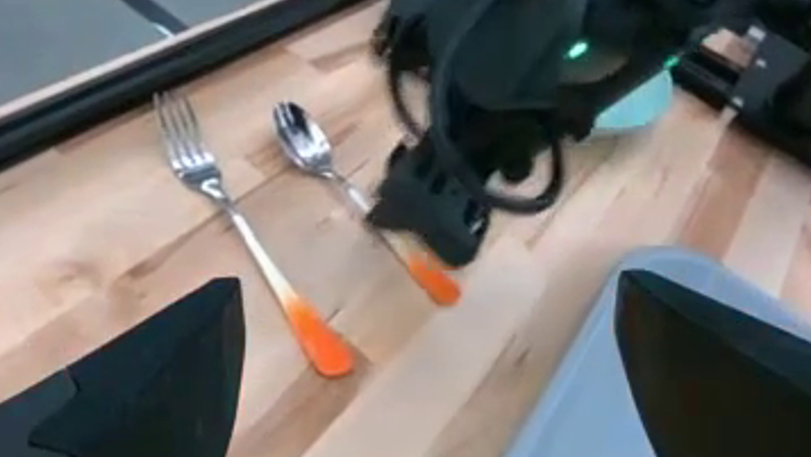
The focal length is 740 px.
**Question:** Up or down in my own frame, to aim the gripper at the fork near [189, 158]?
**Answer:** It's down in the gripper's frame.

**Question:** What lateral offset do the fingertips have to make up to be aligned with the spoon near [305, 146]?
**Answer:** Looks like 4.8 cm to the left.

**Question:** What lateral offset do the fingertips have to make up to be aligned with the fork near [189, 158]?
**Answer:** Looks like 11.8 cm to the left.

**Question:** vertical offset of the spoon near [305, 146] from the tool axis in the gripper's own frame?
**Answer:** The gripper should go 9.0 cm down.

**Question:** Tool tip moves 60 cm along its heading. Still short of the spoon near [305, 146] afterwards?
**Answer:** no

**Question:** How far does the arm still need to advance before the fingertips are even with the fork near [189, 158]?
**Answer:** Looks like 33.5 cm.

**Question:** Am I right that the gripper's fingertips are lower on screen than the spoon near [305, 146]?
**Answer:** Yes.

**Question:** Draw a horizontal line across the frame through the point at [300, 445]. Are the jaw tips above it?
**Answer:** Yes.

